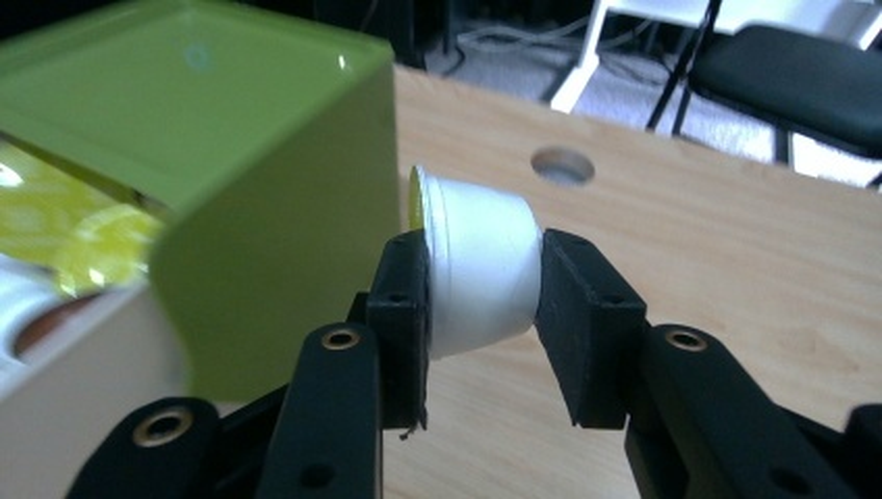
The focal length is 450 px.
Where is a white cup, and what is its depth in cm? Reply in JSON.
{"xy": [475, 221], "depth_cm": 9.9}
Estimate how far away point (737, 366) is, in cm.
6.3
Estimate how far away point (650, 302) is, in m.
0.272
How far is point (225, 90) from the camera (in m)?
0.179
